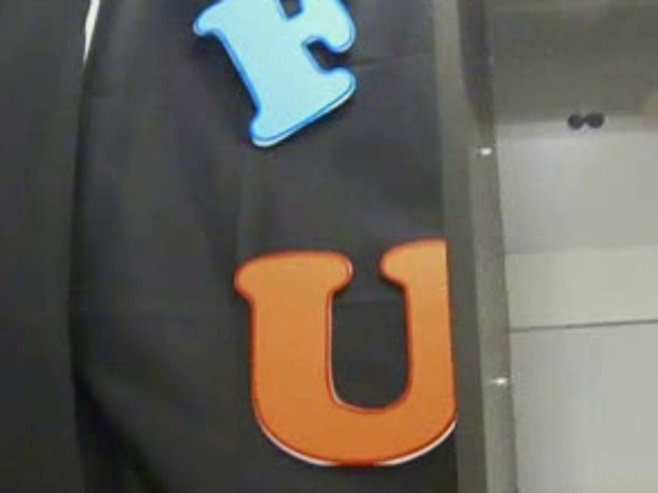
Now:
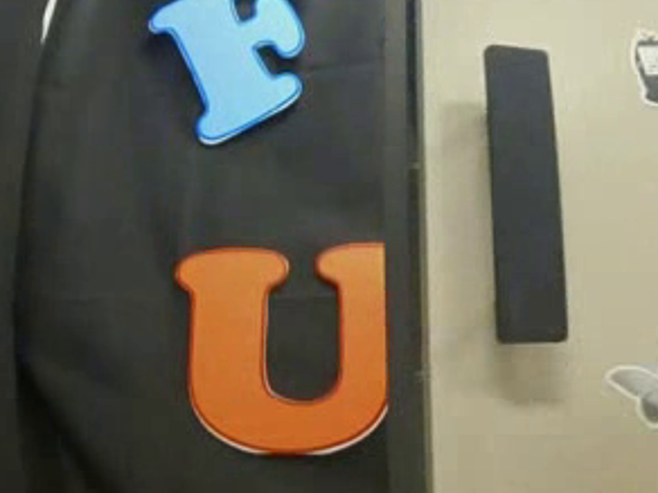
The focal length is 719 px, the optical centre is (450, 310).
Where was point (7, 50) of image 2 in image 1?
[49, 60]
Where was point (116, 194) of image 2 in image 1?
[169, 202]
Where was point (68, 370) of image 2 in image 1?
[129, 384]
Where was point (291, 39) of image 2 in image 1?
[341, 33]
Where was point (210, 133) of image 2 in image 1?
[263, 135]
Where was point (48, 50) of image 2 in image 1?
[92, 58]
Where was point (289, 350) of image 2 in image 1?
[355, 356]
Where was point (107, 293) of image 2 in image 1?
[165, 304]
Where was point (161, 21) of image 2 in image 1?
[206, 22]
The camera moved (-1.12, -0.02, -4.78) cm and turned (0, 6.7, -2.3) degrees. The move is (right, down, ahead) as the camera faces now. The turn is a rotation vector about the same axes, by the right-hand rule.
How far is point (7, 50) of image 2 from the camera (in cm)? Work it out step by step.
Match in image 1: (49, 60)
Lens distortion: too large to triangulate
Depth ≈ 78.6 cm
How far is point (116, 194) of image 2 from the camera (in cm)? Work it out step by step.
Match in image 1: (169, 202)
Lens distortion: too large to triangulate
Depth ≈ 86.1 cm
